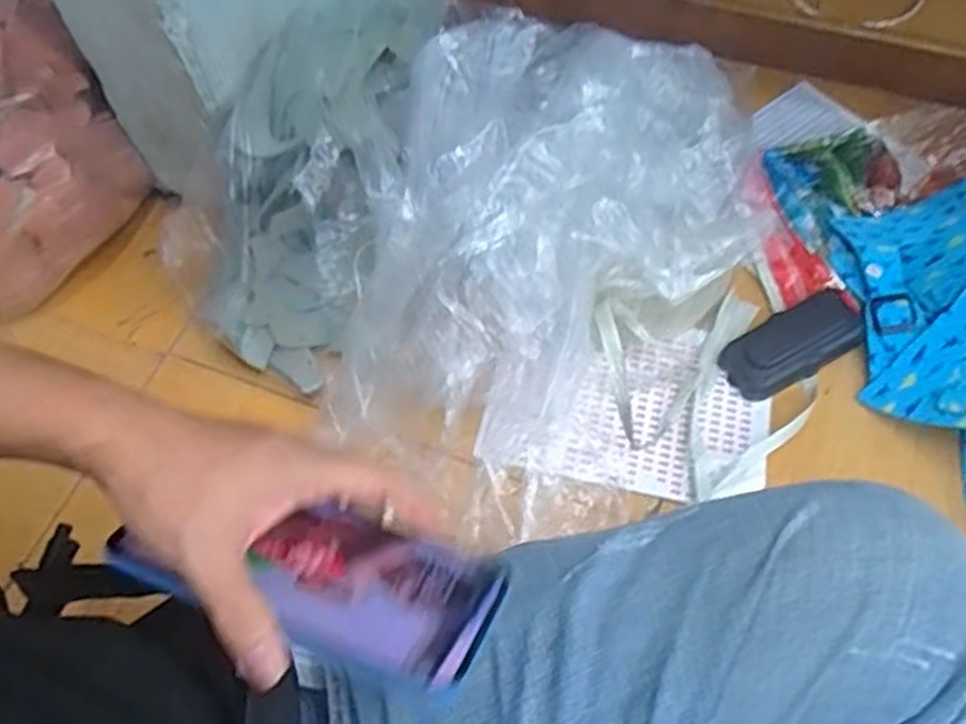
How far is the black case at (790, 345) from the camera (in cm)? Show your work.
Edges: (730, 384), (851, 306)
Physical span ≈ 11.1 cm
Span in the image = √((851 − 730)² + (384 − 306)²) = 144 px
Focal length ≈ 830 px
Distance = focal length × physical span / span in the image = 830 × 11.1 / 144 = 64.0 cm
